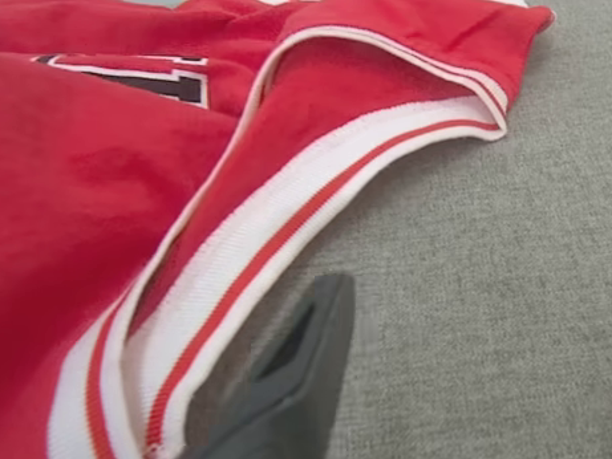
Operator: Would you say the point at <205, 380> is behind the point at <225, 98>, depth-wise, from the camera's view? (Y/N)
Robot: N
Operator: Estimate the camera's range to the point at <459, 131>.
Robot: roughly 20 centimetres
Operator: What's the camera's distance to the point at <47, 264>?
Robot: roughly 17 centimetres
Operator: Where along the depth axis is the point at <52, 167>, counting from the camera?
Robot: roughly 18 centimetres
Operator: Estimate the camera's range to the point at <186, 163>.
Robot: roughly 20 centimetres
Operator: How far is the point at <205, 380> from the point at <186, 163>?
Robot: roughly 7 centimetres
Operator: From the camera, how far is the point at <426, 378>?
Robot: roughly 15 centimetres
